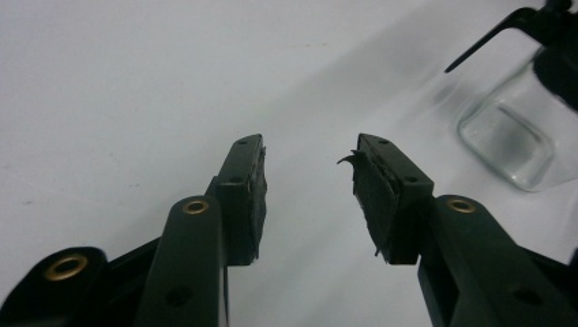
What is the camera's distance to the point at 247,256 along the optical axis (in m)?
0.081

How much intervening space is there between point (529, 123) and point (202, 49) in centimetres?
26.6

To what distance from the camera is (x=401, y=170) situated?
3.21 inches

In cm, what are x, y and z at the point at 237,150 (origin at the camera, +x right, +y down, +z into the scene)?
(-1.7, -0.4, 10.0)

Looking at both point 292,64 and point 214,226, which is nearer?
point 214,226

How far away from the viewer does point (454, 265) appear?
60mm

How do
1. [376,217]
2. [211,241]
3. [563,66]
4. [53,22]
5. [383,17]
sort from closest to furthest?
1. [211,241]
2. [376,217]
3. [563,66]
4. [53,22]
5. [383,17]

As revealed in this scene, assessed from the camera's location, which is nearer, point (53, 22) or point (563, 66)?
point (563, 66)

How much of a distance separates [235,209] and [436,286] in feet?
0.172

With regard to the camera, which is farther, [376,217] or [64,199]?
[64,199]

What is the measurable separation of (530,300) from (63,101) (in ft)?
0.770

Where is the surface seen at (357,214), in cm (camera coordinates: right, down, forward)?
(4.2, 3.1, 18.1)

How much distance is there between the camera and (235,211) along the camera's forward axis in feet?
0.261

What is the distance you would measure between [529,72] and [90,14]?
371 millimetres

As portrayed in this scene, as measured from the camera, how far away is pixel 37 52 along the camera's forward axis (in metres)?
0.197

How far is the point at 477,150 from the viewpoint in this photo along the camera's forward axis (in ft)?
0.713

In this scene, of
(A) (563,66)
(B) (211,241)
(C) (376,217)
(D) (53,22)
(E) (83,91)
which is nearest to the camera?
(B) (211,241)

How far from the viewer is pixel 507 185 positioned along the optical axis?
0.685 ft

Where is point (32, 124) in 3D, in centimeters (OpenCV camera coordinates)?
(-15.3, -2.3, 17.4)

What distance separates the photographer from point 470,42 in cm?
27.2

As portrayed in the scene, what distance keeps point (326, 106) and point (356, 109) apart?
0.023m

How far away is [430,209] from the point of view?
0.075 meters

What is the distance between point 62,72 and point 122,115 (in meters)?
0.053
